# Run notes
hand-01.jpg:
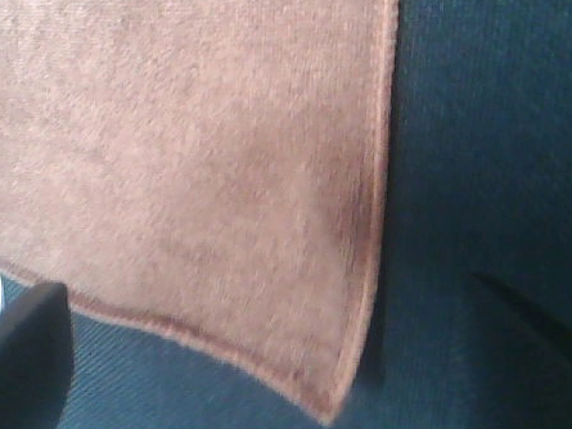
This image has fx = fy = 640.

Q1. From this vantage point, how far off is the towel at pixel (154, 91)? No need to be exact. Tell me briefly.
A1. Close to 187 millimetres.

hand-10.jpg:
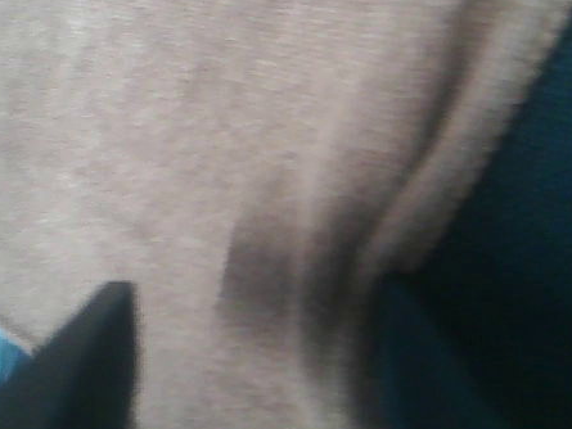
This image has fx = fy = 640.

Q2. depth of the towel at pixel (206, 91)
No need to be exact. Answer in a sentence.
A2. The towel at pixel (206, 91) sits about 138 millimetres away.

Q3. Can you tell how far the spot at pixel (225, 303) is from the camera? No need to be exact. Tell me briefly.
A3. 148 millimetres or so.

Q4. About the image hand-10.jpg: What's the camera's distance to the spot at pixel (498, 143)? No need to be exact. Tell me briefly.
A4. Roughly 105 millimetres.

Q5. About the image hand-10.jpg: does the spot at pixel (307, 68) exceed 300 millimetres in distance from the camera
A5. No.

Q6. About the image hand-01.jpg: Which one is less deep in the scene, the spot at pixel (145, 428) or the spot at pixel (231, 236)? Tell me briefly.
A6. The spot at pixel (231, 236), I think.

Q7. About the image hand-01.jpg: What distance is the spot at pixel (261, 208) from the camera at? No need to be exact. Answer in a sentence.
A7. The camera is 173 millimetres from the spot at pixel (261, 208).

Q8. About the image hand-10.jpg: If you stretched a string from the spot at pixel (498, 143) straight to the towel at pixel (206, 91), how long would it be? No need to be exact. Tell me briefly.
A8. 63 millimetres or so.

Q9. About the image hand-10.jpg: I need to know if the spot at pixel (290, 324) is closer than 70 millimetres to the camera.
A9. No.

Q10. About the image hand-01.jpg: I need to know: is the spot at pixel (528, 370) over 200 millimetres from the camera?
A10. No.

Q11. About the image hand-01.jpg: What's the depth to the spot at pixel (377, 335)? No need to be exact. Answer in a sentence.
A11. Its depth is about 162 millimetres.

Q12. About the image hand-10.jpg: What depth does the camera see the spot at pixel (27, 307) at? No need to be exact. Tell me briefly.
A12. About 200 millimetres from the camera.

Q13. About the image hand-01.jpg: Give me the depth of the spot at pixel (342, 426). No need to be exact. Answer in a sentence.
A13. I'd estimate 172 millimetres.

